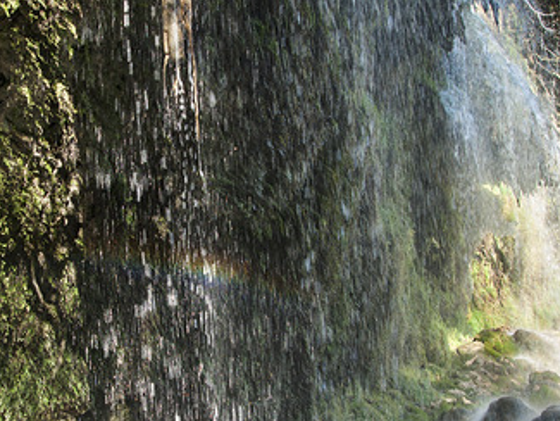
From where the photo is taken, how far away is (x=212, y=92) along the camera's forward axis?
5935mm

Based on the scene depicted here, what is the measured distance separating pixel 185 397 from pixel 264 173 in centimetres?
206

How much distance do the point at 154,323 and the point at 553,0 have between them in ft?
35.5

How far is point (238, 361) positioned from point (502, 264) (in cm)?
891

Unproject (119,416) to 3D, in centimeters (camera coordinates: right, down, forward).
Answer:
(-139, 179, 644)

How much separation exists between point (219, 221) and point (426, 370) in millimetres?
4628

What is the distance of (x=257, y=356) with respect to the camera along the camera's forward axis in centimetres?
671

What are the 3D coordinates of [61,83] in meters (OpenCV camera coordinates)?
(-1.57, -0.91, 5.36)

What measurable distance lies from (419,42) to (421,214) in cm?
240

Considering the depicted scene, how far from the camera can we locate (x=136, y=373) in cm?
648

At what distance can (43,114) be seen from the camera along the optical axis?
17.8 ft

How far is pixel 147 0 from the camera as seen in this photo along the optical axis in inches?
213

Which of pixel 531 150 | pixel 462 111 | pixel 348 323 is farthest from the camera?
pixel 531 150

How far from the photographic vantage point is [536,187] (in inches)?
577

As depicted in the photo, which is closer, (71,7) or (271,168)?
(71,7)

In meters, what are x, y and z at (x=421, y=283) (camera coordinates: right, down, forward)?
(1.89, 1.02, 10.92)

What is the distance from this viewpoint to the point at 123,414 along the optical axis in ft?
21.2

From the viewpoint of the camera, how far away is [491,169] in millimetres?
13446

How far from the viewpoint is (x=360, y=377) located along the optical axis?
7.95 metres

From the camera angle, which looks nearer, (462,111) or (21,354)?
(21,354)

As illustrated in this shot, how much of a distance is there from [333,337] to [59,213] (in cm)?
302

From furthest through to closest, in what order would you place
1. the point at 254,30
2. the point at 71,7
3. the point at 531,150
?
the point at 531,150, the point at 254,30, the point at 71,7

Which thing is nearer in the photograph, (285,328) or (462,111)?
(285,328)
